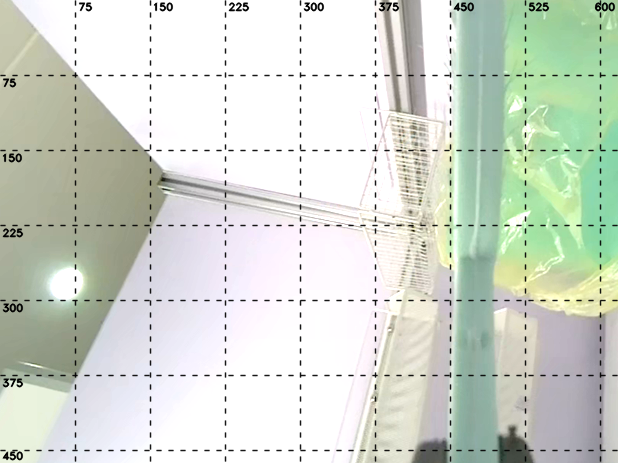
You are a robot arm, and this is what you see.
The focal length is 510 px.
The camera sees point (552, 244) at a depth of 31.7 cm.
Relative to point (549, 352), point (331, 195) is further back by 16.2 cm.
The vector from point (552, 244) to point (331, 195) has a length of 73.6 cm.
